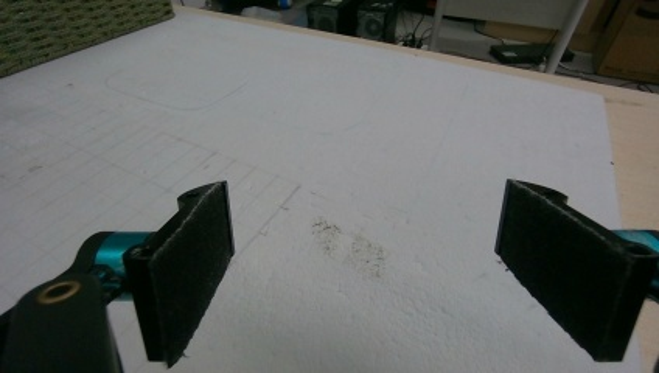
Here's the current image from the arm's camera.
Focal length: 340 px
Depth reading at the spot at pixel (555, 184)? A rough figure will do. Reply in plain English.
The camera's distance to the spot at pixel (555, 184) comes out to 238 mm.
At what distance from the camera does the spot at pixel (78, 27) appear? A rough figure will do. Reply in plain English.
The z-distance from the camera to the spot at pixel (78, 27) is 408 mm.
which of the spot at pixel (515, 94) and the spot at pixel (425, 45) does the camera see from farther away
Reply in plain English.
Measured from the camera, the farther of the spot at pixel (515, 94) and the spot at pixel (425, 45) is the spot at pixel (425, 45).
For the log: distance between the spot at pixel (78, 27) and the spot at pixel (425, 45)? A rough figure will do. Reply in plain English.
A straight line from the spot at pixel (78, 27) to the spot at pixel (425, 45) would be 1949 mm long.
Camera-to-spot at pixel (610, 202) range? A rough figure will do. Reply in plain English.
Judging by eye, the spot at pixel (610, 202) is 224 mm from the camera.
How far is the spot at pixel (310, 19) from me, looking through this camera? A rough figure will do. Reply in plain English.
Measured from the camera, the spot at pixel (310, 19) is 1639 mm away.
Let me check the distance from the spot at pixel (610, 202) to the spot at pixel (310, 19). A rough figure will do. Reply in plain English.
Measured in 3D, the distance from the spot at pixel (610, 202) to the spot at pixel (310, 19) is 1660 mm.
